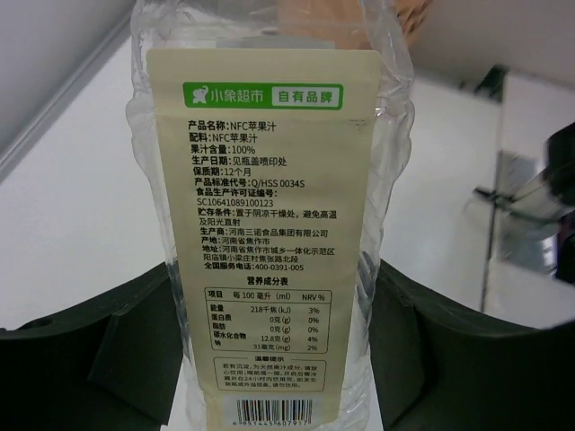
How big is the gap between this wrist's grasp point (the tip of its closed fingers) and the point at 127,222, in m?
0.411

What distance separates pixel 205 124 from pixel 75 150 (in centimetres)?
56.3

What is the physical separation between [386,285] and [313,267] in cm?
2.7

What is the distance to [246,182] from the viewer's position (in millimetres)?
83

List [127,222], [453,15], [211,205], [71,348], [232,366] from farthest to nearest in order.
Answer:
[453,15], [127,222], [232,366], [211,205], [71,348]

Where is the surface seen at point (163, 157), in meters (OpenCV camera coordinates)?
(-0.029, -0.014, 0.081)

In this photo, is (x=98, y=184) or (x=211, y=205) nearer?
(x=211, y=205)

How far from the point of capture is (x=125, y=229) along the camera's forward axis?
48.8 cm

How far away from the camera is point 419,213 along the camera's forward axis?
532 millimetres

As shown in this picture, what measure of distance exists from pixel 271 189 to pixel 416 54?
2.445 feet

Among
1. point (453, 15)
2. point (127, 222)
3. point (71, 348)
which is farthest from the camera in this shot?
point (453, 15)

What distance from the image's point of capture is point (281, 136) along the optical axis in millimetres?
80

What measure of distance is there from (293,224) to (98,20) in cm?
76.5

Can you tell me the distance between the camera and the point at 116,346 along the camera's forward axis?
82mm

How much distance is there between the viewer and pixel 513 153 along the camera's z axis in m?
0.587

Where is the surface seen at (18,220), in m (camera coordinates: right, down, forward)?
(-0.378, 0.006, 0.483)

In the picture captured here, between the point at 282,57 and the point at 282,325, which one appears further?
the point at 282,325

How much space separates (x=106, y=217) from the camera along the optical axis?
49.4 centimetres

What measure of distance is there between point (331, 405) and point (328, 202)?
75mm

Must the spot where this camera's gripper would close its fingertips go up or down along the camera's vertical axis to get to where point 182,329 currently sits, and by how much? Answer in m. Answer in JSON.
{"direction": "down", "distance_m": 0.018}

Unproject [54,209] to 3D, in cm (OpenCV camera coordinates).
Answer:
(-33.6, -0.9, 49.4)

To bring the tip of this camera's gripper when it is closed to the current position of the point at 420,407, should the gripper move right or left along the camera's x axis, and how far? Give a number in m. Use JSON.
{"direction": "right", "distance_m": 0.036}

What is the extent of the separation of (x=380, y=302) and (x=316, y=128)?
0.062 meters

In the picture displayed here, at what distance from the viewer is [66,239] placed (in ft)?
1.562

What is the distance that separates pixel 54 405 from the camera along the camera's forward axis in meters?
0.064

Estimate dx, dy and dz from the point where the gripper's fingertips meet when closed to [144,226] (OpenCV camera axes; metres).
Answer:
(-0.199, -0.003, 0.342)

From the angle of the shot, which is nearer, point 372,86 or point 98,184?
point 372,86
